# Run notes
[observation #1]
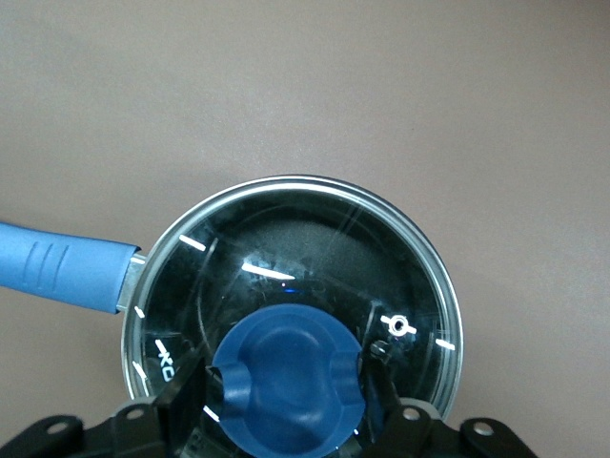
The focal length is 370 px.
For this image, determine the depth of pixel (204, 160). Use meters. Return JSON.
{"result_m": 0.274}
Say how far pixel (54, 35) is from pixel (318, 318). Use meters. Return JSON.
{"result_m": 0.290}
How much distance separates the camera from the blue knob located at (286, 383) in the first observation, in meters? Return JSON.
{"result_m": 0.144}
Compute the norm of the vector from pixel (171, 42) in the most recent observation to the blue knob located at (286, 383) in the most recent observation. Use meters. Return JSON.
{"result_m": 0.254}
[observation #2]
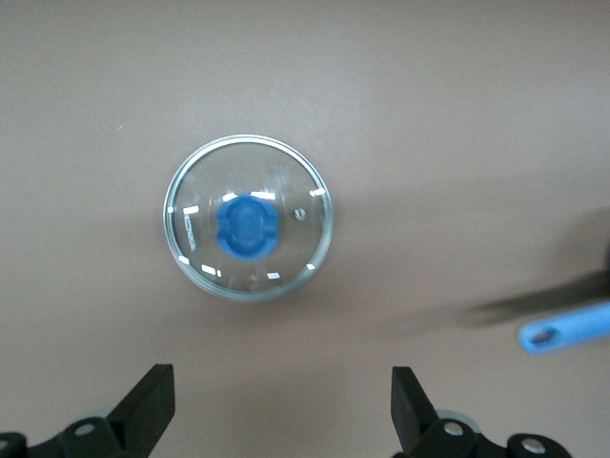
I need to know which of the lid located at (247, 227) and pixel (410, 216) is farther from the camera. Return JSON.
{"result": "pixel (410, 216)"}
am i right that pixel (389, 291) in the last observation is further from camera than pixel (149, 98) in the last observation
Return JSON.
{"result": true}
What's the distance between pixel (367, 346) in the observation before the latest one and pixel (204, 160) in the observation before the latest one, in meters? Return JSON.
{"result_m": 0.177}
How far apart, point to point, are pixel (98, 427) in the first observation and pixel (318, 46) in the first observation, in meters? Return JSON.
{"result_m": 0.264}
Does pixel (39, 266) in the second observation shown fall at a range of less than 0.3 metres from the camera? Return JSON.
{"result": false}
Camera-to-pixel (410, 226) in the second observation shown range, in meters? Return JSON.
{"result_m": 0.406}
